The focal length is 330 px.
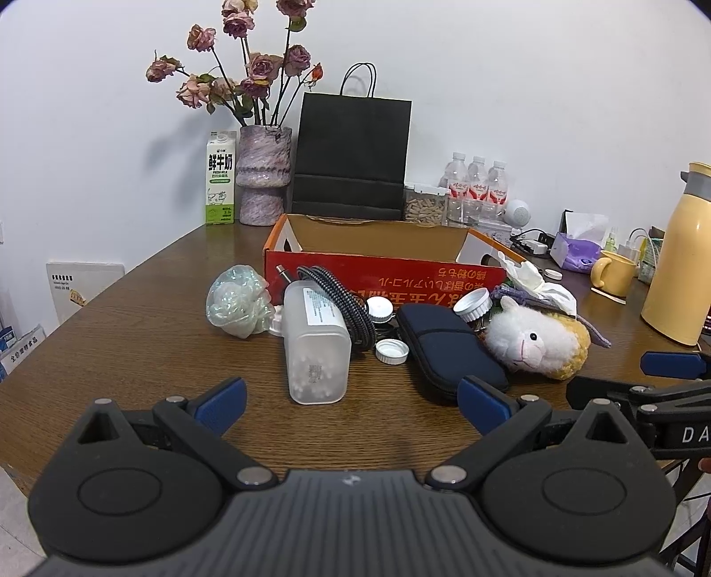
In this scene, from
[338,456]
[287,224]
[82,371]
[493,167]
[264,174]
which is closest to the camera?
[338,456]

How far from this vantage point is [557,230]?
0.909 meters

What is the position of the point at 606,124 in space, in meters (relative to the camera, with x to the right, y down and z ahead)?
(0.860, -0.584, 0.764)

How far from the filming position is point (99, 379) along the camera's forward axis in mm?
214

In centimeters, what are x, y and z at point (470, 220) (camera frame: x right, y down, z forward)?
(29.3, -19.0, 77.5)

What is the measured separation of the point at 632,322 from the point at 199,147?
1075 mm

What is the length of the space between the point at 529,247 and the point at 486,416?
32.38 inches

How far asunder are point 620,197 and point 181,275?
1320 mm

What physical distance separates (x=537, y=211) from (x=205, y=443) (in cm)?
105.7

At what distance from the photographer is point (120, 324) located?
0.297 meters

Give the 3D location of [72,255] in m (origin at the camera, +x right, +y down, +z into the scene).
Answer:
(-0.998, -0.145, 0.861)

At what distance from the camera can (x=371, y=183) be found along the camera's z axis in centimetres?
73.5

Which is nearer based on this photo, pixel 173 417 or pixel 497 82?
pixel 173 417

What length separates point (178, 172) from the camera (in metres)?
0.799

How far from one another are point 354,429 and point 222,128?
0.851m

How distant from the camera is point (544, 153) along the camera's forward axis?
0.814 m

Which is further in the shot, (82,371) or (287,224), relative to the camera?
(287,224)

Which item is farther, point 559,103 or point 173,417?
point 559,103

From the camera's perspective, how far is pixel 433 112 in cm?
77.3

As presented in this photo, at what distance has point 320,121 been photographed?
0.683m

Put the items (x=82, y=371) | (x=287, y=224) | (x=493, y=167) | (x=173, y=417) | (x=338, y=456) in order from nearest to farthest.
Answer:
(x=173, y=417) < (x=338, y=456) < (x=82, y=371) < (x=287, y=224) < (x=493, y=167)

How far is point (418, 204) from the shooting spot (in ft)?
2.504

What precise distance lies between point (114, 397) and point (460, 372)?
0.884ft
